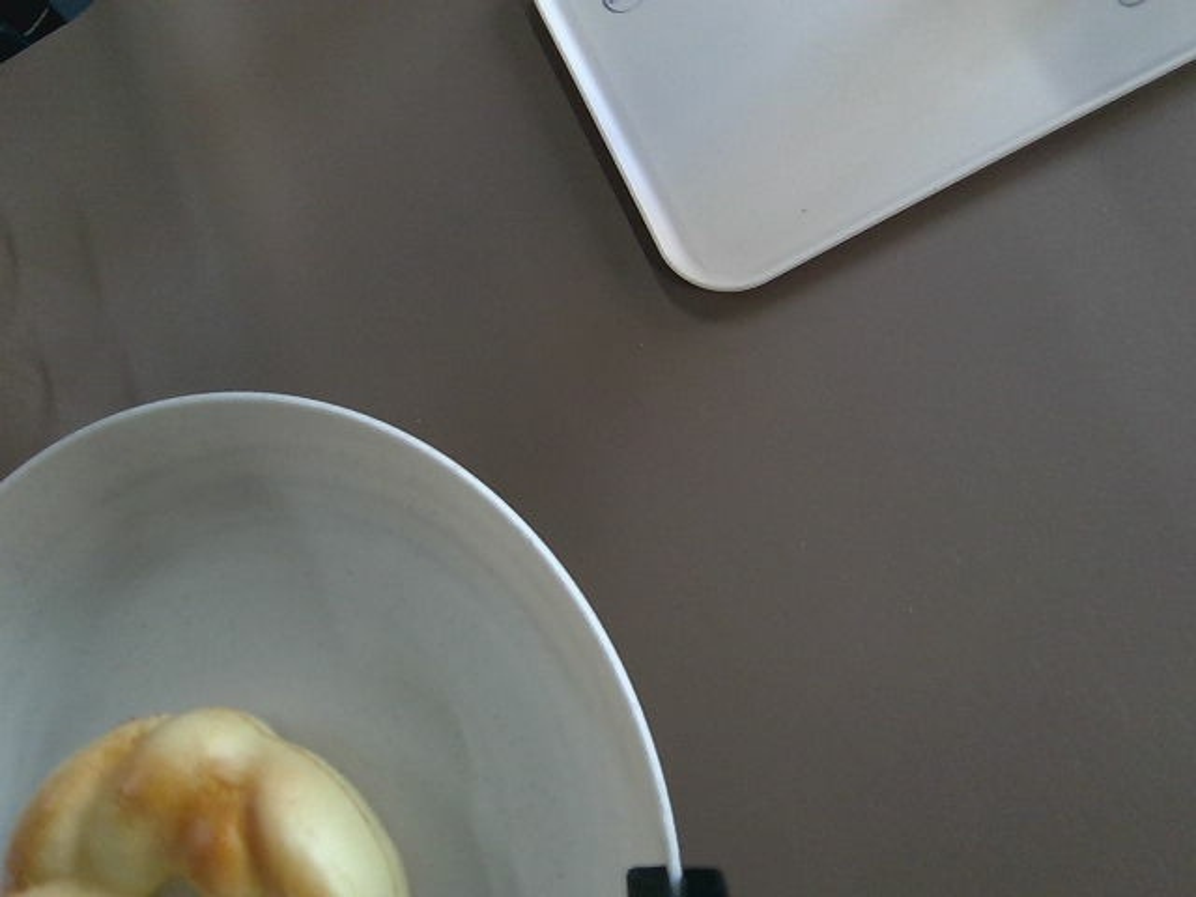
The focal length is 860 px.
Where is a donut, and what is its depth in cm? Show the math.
Location: (185, 811)
Endpoints: (30, 802), (365, 802)
Apparent size = 365 − 30 = 335 px
Actual size ≈ 6.8 cm
Depth = focal length × actual size ÷ apparent size = 860 × 6.8 ÷ 335 = 17.5 cm
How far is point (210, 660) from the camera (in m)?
0.203
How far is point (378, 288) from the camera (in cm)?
42.5
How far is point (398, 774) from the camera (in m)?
0.196
